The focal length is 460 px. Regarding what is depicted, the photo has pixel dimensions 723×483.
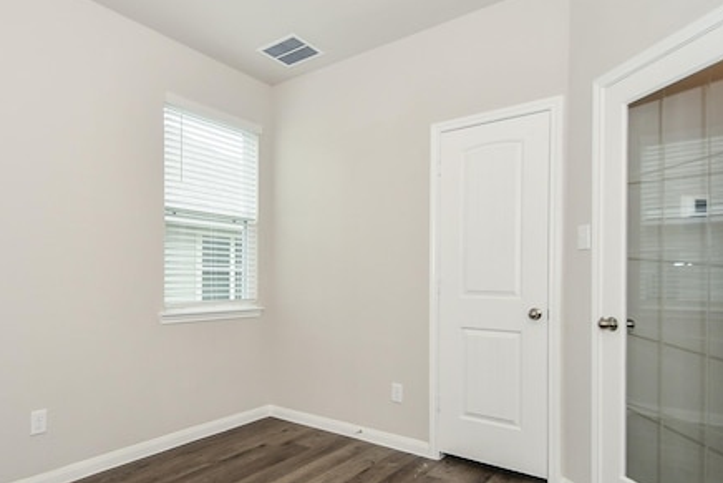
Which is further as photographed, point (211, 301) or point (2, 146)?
point (211, 301)

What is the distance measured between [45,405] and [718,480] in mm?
3157

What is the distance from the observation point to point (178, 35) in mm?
3139

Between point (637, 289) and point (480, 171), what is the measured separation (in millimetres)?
1104

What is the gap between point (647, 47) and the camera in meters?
2.26

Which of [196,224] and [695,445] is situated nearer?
[695,445]

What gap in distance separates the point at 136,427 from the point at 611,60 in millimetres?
3394

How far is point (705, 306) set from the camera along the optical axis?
203 cm

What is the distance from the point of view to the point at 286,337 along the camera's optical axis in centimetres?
378

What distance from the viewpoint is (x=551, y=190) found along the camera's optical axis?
276 centimetres

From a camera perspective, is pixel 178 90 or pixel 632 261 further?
pixel 178 90

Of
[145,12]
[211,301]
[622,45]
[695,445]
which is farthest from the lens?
[211,301]

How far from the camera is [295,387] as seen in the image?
3.69 metres

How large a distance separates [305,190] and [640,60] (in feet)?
7.51

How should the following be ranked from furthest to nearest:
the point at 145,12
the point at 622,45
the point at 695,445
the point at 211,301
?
the point at 211,301, the point at 145,12, the point at 622,45, the point at 695,445

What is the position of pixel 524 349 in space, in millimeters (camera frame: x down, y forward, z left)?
(644, 2802, -940)

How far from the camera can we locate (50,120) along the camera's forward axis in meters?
2.45

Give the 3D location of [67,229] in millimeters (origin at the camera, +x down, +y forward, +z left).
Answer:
(-66, 2480, 1707)

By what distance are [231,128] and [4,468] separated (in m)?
2.69

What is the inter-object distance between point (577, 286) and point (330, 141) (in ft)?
6.66

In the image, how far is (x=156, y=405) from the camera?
2.90 m

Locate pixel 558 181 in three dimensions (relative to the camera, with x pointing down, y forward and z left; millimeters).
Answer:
(-322, 2746, -1074)

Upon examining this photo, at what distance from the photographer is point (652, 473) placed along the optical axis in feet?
7.05
